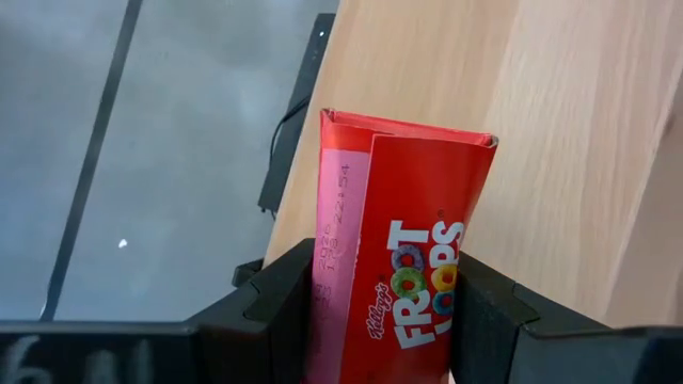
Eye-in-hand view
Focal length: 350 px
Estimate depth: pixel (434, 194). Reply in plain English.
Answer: From where the picture was taken, pixel (434, 194) is about 7.1 centimeters away.
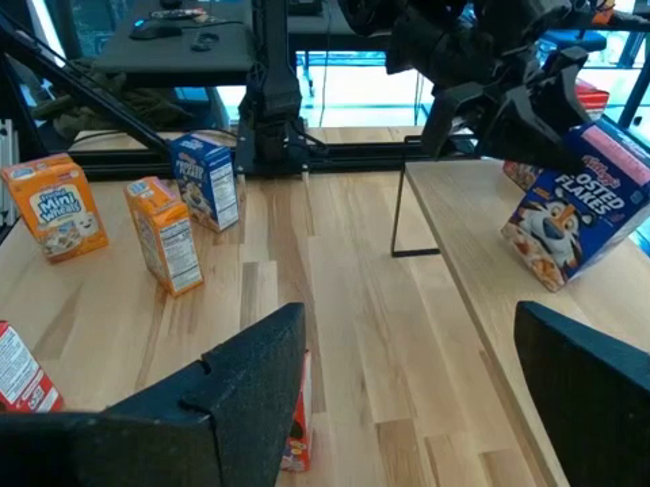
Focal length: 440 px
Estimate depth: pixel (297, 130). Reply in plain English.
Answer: From where the picture was taken, pixel (297, 130) is about 80.0 centimeters away.
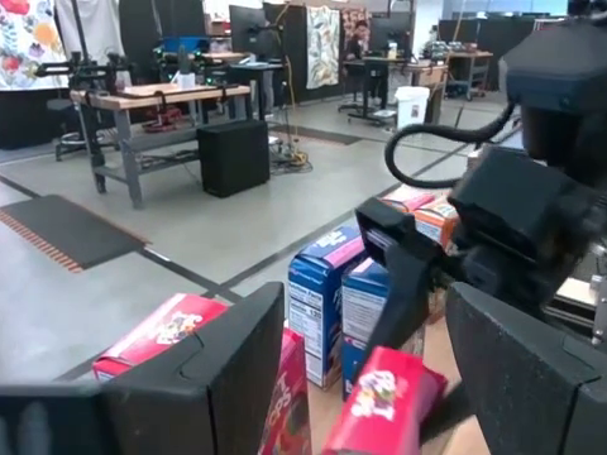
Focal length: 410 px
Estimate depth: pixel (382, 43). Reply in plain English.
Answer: From where the picture was taken, pixel (382, 43) is about 608.7 centimeters away.
